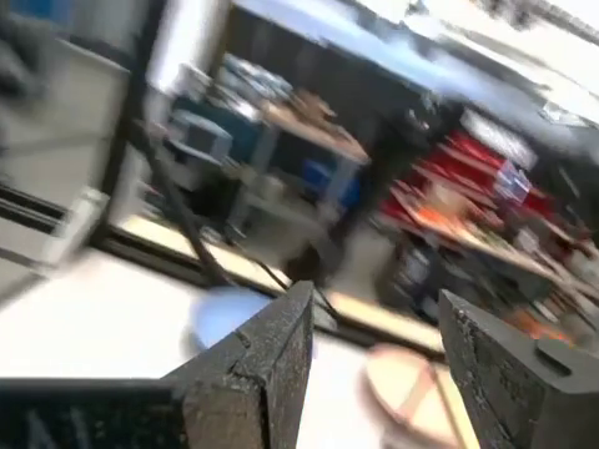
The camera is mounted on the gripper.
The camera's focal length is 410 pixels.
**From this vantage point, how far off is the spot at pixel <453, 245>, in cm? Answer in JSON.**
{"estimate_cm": 309.4}

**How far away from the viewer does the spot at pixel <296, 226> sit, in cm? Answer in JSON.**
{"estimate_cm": 355.0}

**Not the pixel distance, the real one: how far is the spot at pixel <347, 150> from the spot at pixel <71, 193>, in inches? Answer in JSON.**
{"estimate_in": 71.2}

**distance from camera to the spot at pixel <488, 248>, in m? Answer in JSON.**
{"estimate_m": 2.887}

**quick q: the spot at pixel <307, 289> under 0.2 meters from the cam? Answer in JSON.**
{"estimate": true}

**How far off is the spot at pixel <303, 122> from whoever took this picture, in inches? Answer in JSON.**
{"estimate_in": 112.1}

